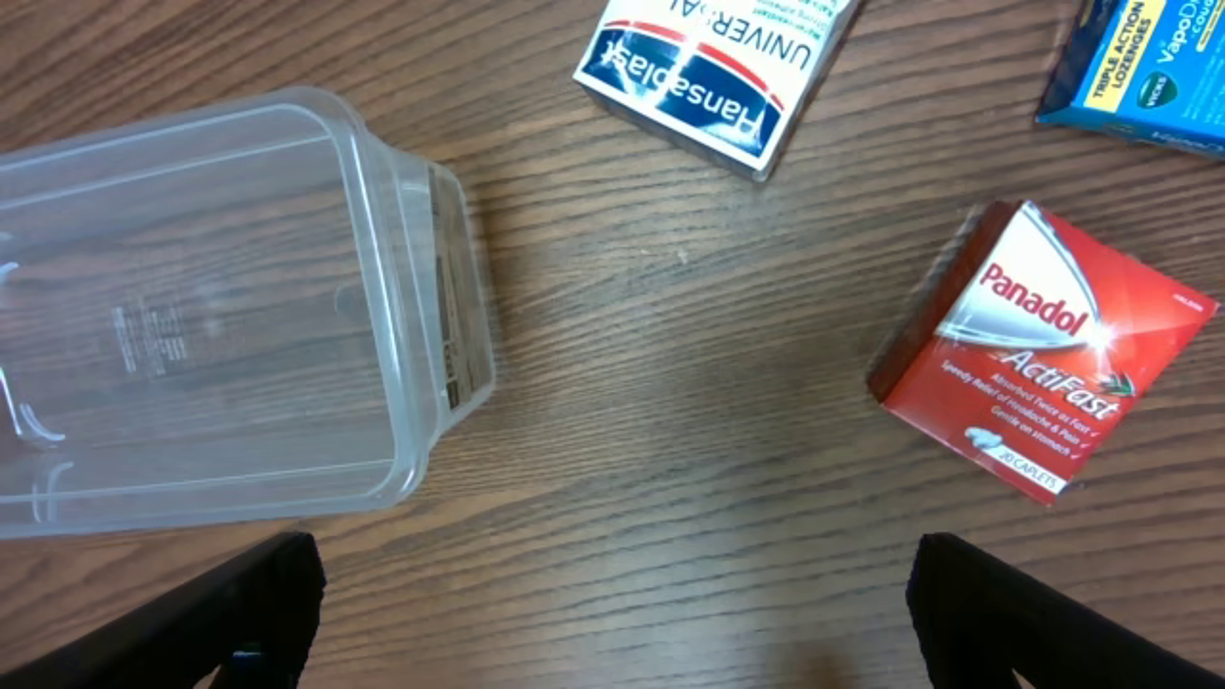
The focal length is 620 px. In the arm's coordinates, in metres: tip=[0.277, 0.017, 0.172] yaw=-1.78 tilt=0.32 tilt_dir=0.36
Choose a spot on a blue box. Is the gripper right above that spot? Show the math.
Blue box: pixel (1137, 85)
Where the gripper would land: (682, 355)
Gap right in the picture ≈ 0.146 m
Gap up in the picture ≈ 0.101 m
Picture right, in the arm's axes = (cos(yaw), sin(yaw)) = (cos(-1.78), sin(-1.78)) = (-0.208, -0.978)
Picture up, in the arm's axes = (-sin(yaw), cos(yaw)) = (0.978, -0.208)
Move = gap right × picture right + gap up × picture up = 0.146 × (-0.208, -0.978) + 0.101 × (0.978, -0.208) = (0.068, -0.164) m
Goal = tip + move = (0.277, 0.017) + (0.068, -0.164) = (0.345, -0.147) m
Length of the move = √(0.068² + (-0.164)²) = 0.178 m
Lined up (within 0.02 m)? 0.178 ≥ 0.02, so no
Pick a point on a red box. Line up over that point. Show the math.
Red box: pixel (1053, 326)
Where the gripper would land: (682, 355)
Gap right in the picture ≈ 0.129 m
Gap up in the picture ≈ 0.021 m
Picture right, in the arm's axes = (cos(yaw), sin(yaw)) = (cos(-1.78), sin(-1.78)) = (-0.208, -0.978)
Picture up, in the arm's axes = (-sin(yaw), cos(yaw)) = (0.978, -0.208)
Move = gap right × picture right + gap up × picture up = 0.129 × (-0.208, -0.978) + 0.021 × (0.978, -0.208) = (-0.006, -0.131) m
Goal = tip + move = (0.277, 0.017) + (-0.006, -0.131) = (0.271, -0.114) m
Length of the move = √((-0.006)² + (-0.131)²) = 0.131 m
Lined up to begin with (within 0.02 m)? 0.131 ≥ 0.02, so no
